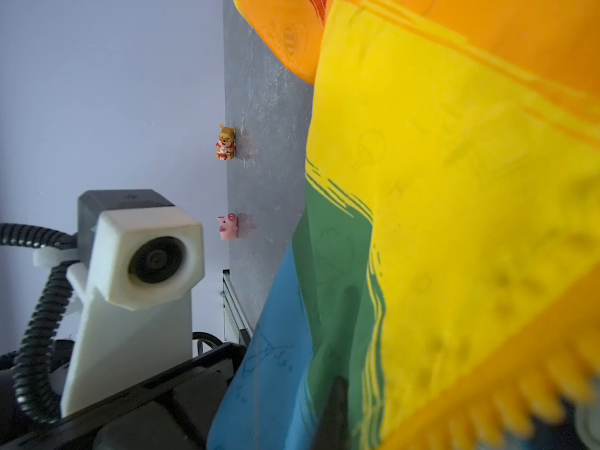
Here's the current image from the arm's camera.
At what distance from the camera does point (325,399) appear? Answer in a sentence. -> Point (325,399) lies at roughly 79 mm from the camera.
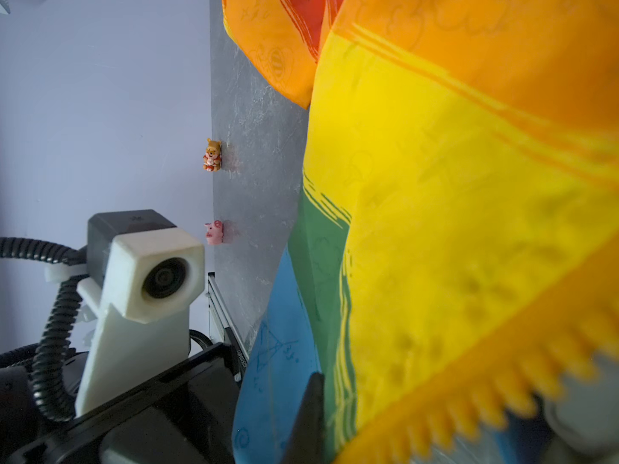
At what distance from the camera does point (115,348) appear? Answer in a sentence. -> Point (115,348) lies at roughly 128 mm from the camera.
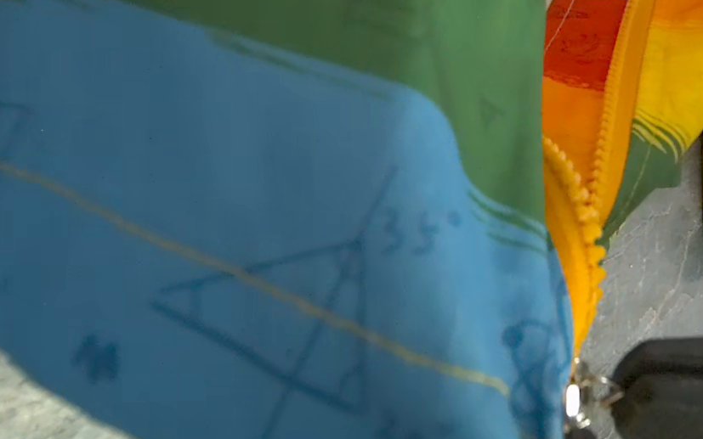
At what distance from the camera does point (266,2) appear? Answer in a sentence. -> Point (266,2) lies at roughly 70 mm from the camera.
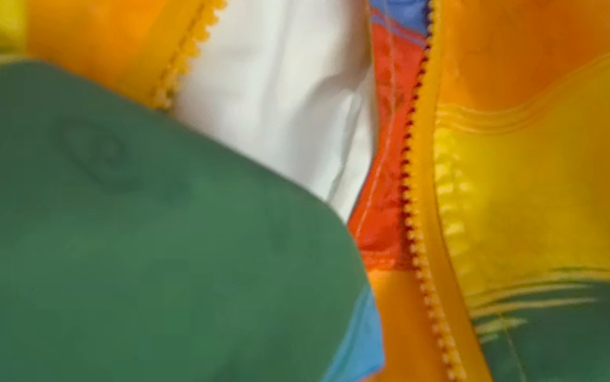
At what distance from the camera does point (129,69) appear? Answer in a sentence. -> Point (129,69) lies at roughly 85 mm from the camera.
